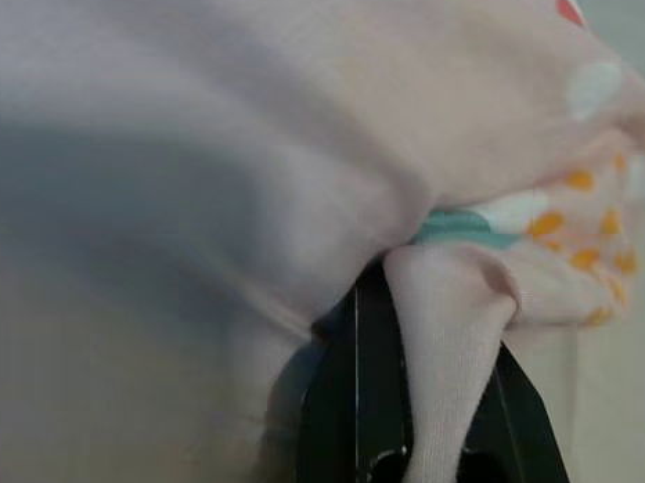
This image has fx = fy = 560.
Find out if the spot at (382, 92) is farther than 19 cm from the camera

Nope

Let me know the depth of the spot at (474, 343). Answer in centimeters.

Depth: 7.2 cm.

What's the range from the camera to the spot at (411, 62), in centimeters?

I'd estimate 8.1 cm.

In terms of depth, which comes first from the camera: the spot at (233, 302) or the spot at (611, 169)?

That's the spot at (233, 302).

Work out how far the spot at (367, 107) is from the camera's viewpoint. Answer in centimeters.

Its depth is about 7.8 cm.

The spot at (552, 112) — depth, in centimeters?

It's 9.6 cm away.

